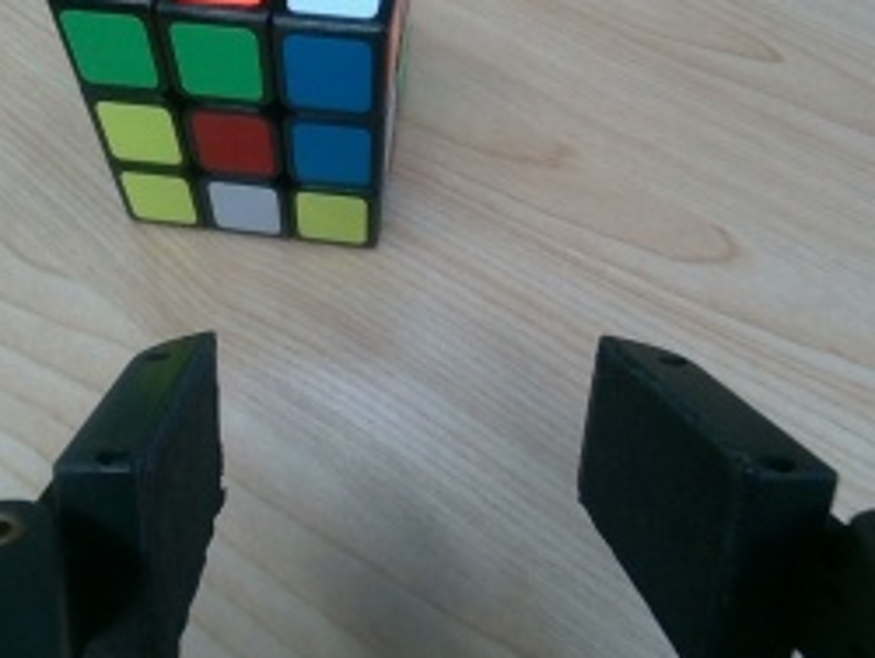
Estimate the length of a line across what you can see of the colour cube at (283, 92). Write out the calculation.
Actual size ≈ 5.5 cm
Edges: (85, 92), (397, 92)
Size in pixels = 397 - 85 = 312 px
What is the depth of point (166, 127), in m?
0.140
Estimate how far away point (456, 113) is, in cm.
18.3
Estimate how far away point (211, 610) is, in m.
0.129
